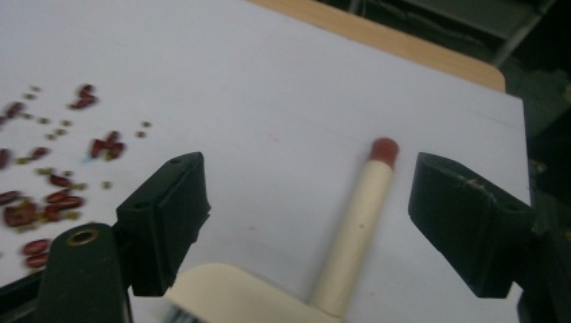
**For my depth test, please say which of the spot at pixel [14, 51] and the spot at pixel [63, 146] is the farther object.
A: the spot at pixel [63, 146]
B: the spot at pixel [14, 51]**
B: the spot at pixel [14, 51]

**please estimate depth for the spot at pixel [185, 175]
A: 17.3 cm
B: 1.9 cm
C: 8.3 cm
D: 4.0 cm**
C: 8.3 cm

**Tell me the distance from the viewpoint to the spot at pixel [270, 131].
A: 15.5 cm
B: 24.9 cm
C: 40.0 cm**
B: 24.9 cm

**I want to know how far the spot at pixel [210, 190] is from the camera.
A: 12.1 cm
B: 62.8 cm
C: 36.3 cm
D: 21.0 cm**
D: 21.0 cm

**From where the camera is, is the spot at pixel [525, 228] the more distant one compared to the spot at pixel [116, 100]?
A: No
B: Yes**
A: No

**Measure the spot at pixel [116, 100] to the spot at pixel [525, 228], straight line.
A: 27.5 cm
B: 41.7 cm
C: 63.4 cm**
A: 27.5 cm

**distance the spot at pixel [14, 51] and the spot at pixel [210, 190]
A: 60.1 cm
B: 37.3 cm
C: 14.3 cm
D: 23.1 cm**
D: 23.1 cm

